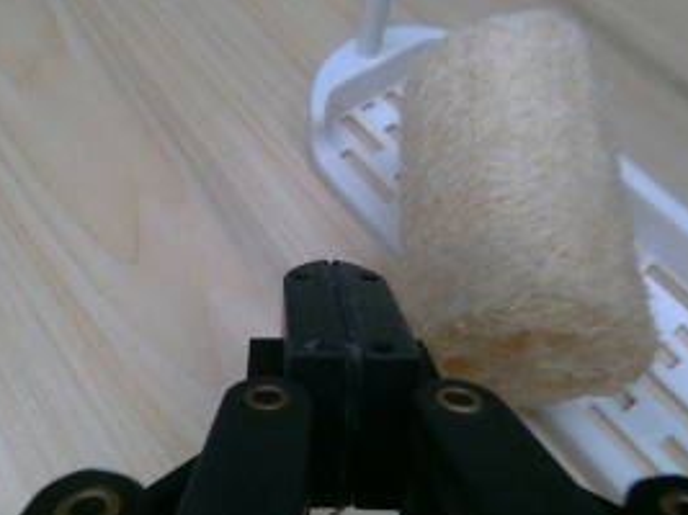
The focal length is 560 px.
Input: Is it the spot at (76, 361) or the spot at (457, 3) that's closer to the camera?
Output: spot at (76, 361)
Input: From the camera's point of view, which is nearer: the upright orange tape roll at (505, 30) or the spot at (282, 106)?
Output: No upright orange tape roll in view.
Input: quick q: the spot at (408, 60) under 10cm from the cam? (Y/N)
Output: N.
